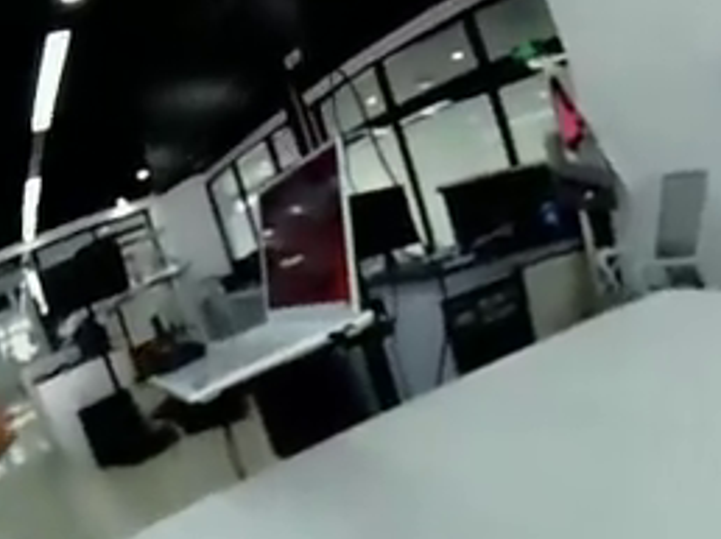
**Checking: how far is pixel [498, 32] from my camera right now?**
141.2 in.

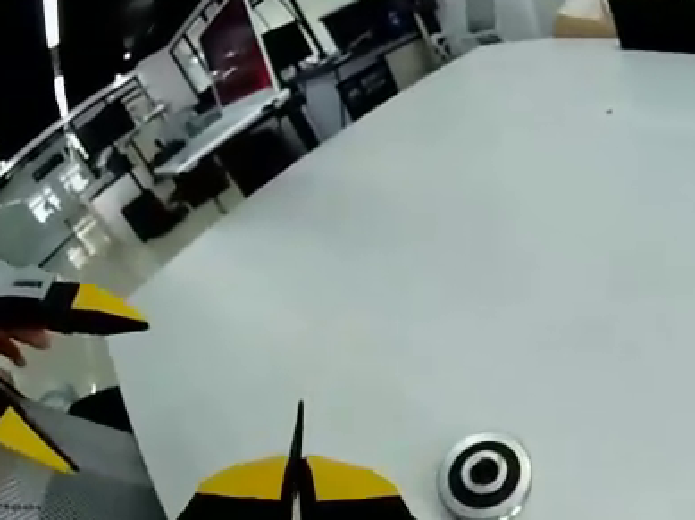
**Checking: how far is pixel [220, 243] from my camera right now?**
19.7 in.

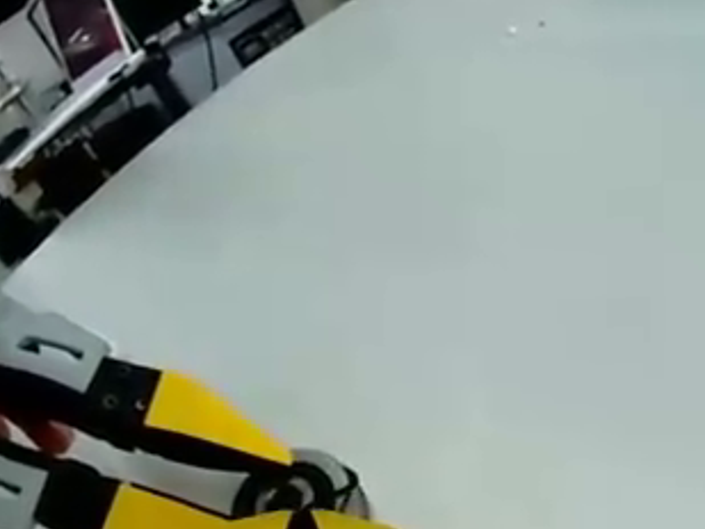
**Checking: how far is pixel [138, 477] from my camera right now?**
7.2 in.

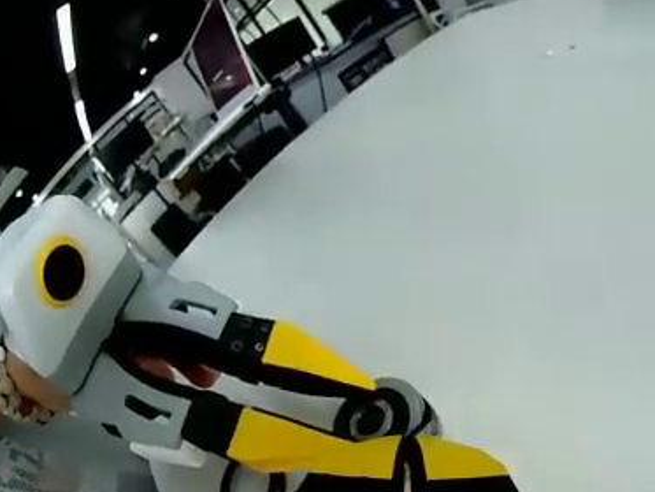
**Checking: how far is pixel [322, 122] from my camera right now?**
27.4 in.

